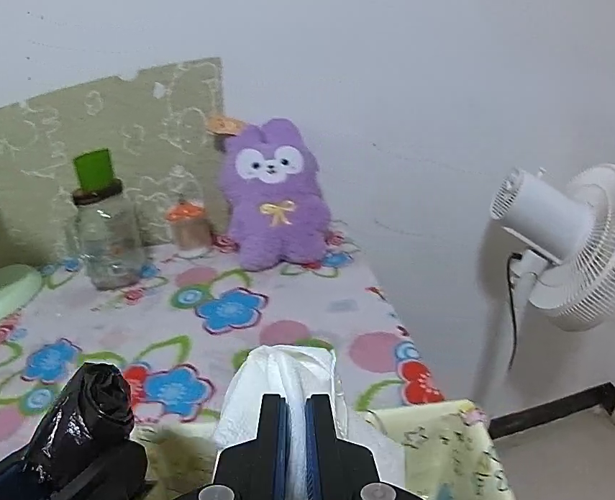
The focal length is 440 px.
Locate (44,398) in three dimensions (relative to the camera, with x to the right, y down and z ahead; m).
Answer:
(-0.271, 0.147, 0.378)

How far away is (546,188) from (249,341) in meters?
0.497

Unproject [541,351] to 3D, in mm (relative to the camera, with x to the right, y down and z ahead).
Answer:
(594, 241, 984)

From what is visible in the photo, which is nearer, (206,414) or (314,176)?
(206,414)

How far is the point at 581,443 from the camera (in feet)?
3.444

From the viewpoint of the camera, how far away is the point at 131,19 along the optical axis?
0.564m

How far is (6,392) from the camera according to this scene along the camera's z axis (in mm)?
386

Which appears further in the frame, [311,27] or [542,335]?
[542,335]

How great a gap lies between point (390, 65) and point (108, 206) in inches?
18.64

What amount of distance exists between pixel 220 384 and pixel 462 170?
57.4 cm

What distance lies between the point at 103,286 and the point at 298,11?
0.495 meters

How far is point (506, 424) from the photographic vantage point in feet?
3.613

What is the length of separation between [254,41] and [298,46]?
65 mm

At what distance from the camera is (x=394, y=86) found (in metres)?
0.674

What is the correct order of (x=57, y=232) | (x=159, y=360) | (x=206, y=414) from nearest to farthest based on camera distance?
1. (x=206, y=414)
2. (x=159, y=360)
3. (x=57, y=232)

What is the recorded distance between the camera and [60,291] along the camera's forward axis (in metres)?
0.590

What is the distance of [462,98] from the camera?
0.697m

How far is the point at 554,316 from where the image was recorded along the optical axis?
62.7 cm

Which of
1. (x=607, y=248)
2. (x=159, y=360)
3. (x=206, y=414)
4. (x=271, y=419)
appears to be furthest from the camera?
(x=607, y=248)

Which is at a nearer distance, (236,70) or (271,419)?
(271,419)

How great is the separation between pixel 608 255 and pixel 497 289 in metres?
0.348

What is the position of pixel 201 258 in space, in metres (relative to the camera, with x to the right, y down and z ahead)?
(-0.156, 0.011, 0.641)

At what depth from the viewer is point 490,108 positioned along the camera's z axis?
71.0 cm
